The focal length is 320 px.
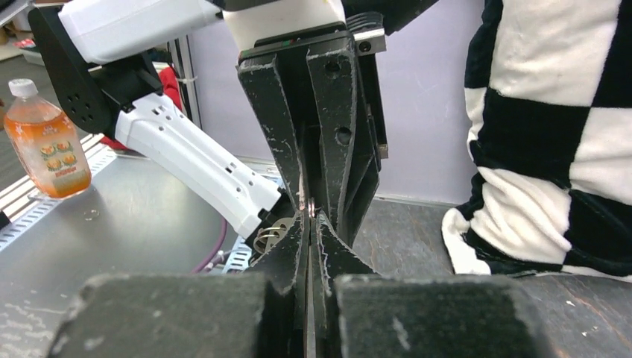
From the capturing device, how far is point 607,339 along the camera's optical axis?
16.75 inches

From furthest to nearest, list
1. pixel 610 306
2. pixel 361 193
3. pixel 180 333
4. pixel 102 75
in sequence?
pixel 610 306
pixel 102 75
pixel 361 193
pixel 180 333

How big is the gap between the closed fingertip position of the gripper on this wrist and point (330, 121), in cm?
4.8

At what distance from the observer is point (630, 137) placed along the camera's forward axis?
1.207 feet

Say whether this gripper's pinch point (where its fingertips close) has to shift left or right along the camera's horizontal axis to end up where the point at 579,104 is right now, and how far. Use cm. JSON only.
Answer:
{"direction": "right", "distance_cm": 31.2}

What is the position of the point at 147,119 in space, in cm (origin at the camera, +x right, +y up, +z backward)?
(-18.1, 6.6, -34.8)

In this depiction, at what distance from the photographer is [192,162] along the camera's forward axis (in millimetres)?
359

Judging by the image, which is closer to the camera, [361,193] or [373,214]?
[361,193]

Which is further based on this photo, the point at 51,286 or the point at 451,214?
the point at 451,214

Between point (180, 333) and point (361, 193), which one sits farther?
point (361, 193)

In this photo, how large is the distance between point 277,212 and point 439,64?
39.2cm

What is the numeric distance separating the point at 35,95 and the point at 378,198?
611mm

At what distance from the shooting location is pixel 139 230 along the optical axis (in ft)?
1.746

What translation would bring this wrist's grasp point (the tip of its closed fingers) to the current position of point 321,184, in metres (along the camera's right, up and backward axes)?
(0.005, 0.014, -0.023)

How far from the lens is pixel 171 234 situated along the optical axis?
0.528m

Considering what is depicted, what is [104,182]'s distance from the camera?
24.68 inches

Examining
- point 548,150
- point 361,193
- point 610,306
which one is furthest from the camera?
point 610,306

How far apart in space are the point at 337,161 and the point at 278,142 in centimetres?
3.3

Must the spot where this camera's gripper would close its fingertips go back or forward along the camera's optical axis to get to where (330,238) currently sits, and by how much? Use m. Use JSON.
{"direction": "back", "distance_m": 0.044}

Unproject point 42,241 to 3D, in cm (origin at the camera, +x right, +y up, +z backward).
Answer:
(-42.6, -9.6, -49.9)

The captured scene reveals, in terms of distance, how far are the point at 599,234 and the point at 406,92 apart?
358mm

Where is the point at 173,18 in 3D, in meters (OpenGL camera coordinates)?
(-0.118, 0.135, -0.266)

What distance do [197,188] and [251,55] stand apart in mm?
247

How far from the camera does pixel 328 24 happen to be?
15.6cm

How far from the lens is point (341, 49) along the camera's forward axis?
143 mm

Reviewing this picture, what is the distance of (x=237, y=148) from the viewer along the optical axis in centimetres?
72.3

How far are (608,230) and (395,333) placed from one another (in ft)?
1.868
